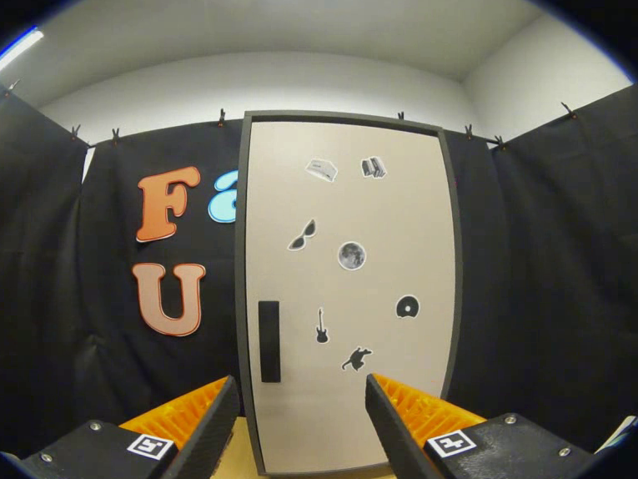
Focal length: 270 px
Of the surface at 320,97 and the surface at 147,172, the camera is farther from the surface at 320,97.
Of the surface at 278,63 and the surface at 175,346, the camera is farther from the surface at 278,63.
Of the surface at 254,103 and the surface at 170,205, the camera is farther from the surface at 254,103.
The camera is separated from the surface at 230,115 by 117.7 centimetres.
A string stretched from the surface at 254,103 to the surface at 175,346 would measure 130.5 centimetres.
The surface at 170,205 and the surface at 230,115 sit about 66.1 centimetres from each other.
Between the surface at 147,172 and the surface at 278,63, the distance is 108.5 centimetres.
